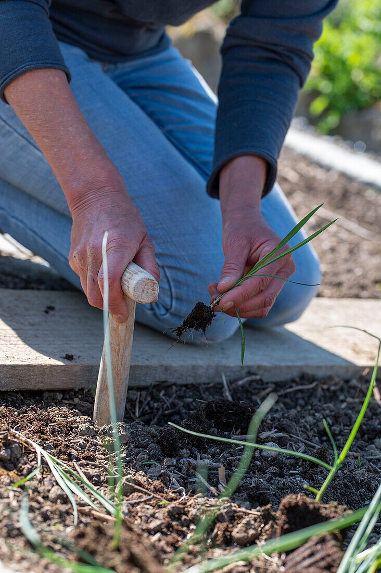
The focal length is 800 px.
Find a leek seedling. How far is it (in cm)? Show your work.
Position in the image: (356, 424)
Edges: (319, 499), (378, 338)
Size in pixels = √((378 − 319)² + (499 − 338)²) = 171 px
True size ≈ 16.3 cm
Distance from the camera = focal length × true size ÷ size in pixels = 800 × 16.3 ÷ 171 = 76.3 cm
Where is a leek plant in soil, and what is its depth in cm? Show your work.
Position in the image: (276, 254)
Edges: (177, 339), (335, 219)
Size in pixels = √((335 − 177)² + (339 − 219)²) = 198 px
True size ≈ 23.1 cm
Distance from the camera = focal length × true size ÷ size in pixels = 800 × 23.1 ÷ 198 = 93.3 cm
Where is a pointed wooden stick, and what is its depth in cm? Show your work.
Position in the image: (123, 344)
Edges: (102, 425), (141, 268)
Size in pixels = √((141 − 102)² + (425 − 268)²) = 162 px
True size ≈ 17.9 cm
Distance from the camera = focal length × true size ÷ size in pixels = 800 × 17.9 ÷ 162 = 88.4 cm
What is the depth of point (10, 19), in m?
0.916
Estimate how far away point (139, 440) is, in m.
0.905
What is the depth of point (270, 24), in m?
1.160
